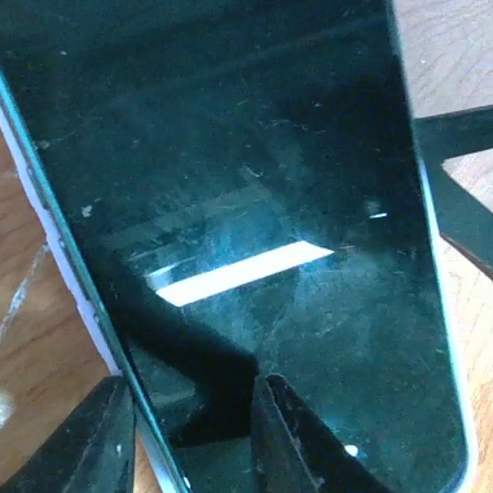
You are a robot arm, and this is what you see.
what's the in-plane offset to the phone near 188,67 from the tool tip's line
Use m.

left: 0.001 m / up: 0.059 m

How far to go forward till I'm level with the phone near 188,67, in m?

around 0.020 m

